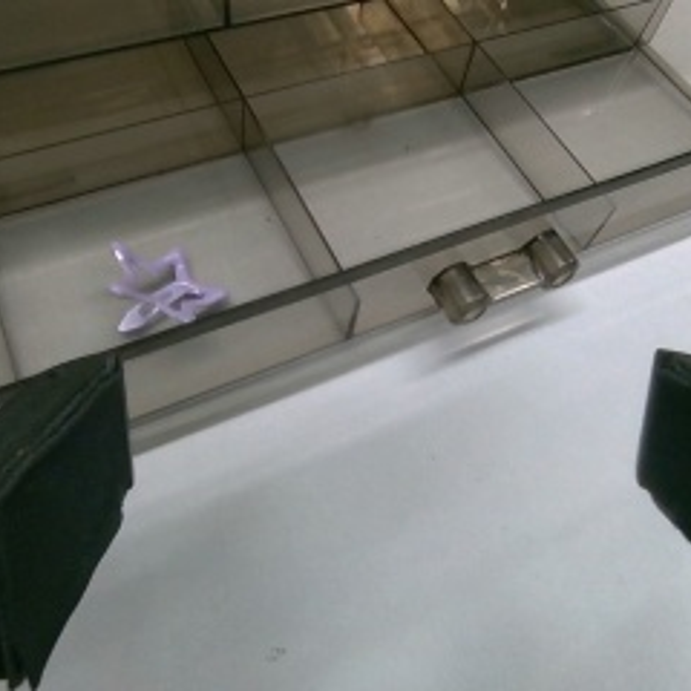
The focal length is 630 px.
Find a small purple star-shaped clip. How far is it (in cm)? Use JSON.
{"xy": [156, 283], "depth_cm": 15.4}
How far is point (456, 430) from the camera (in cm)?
14.1
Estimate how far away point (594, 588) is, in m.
0.12
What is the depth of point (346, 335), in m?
0.15
